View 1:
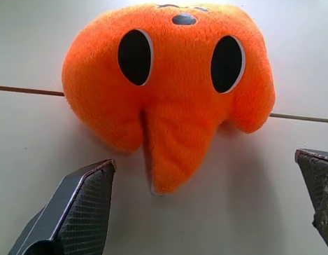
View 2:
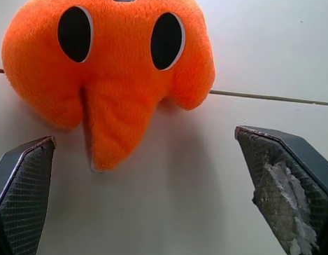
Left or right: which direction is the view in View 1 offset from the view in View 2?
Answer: Left.
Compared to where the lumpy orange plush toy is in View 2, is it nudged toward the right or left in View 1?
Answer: Right.
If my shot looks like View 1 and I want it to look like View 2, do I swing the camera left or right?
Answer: Right.
